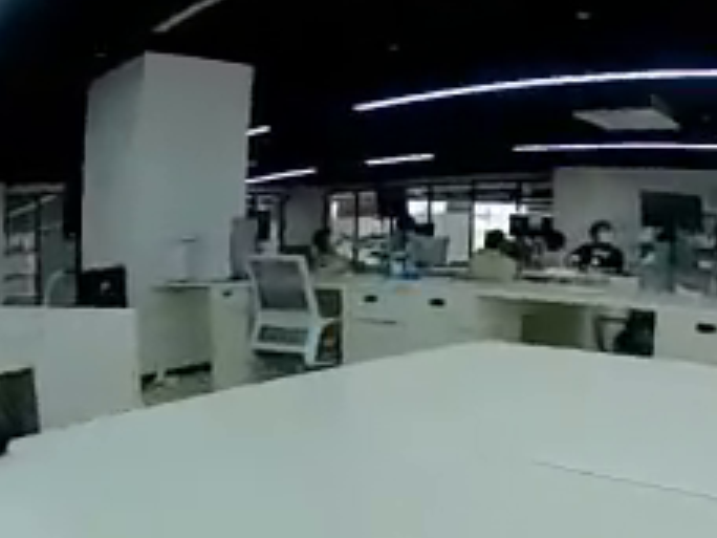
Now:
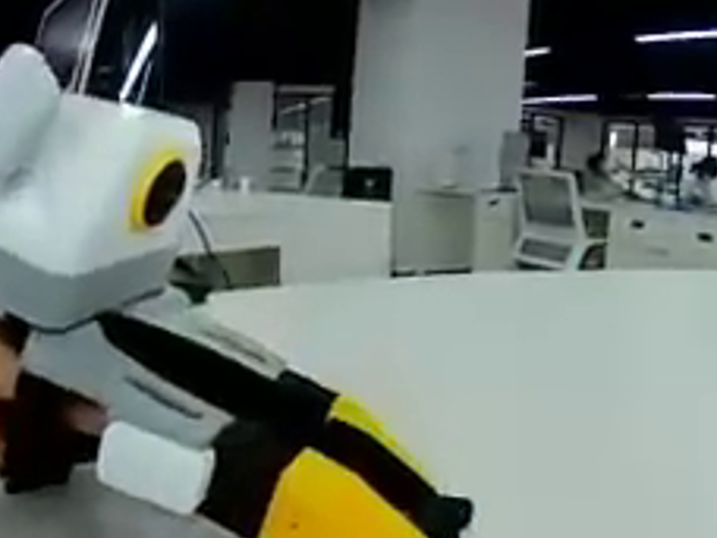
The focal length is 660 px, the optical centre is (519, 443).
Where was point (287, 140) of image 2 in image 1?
[19, 244]
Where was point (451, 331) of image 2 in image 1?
[244, 458]
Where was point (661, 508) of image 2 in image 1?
out of view
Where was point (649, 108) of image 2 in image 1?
[368, 175]
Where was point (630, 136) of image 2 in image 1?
[351, 205]
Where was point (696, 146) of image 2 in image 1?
[417, 206]
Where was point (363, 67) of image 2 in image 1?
[92, 162]
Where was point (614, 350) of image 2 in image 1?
[395, 454]
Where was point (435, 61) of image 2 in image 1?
[162, 151]
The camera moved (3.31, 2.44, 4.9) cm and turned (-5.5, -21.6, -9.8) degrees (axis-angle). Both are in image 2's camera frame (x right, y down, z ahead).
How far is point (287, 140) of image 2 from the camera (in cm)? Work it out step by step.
Match in image 1: (19, 244)
Lens distortion: too large to triangulate
Estimated depth ≈ 496.9 cm
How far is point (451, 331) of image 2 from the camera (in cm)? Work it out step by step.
Match in image 1: (244, 458)
Lens distortion: too large to triangulate
Estimated depth ≈ 48.1 cm
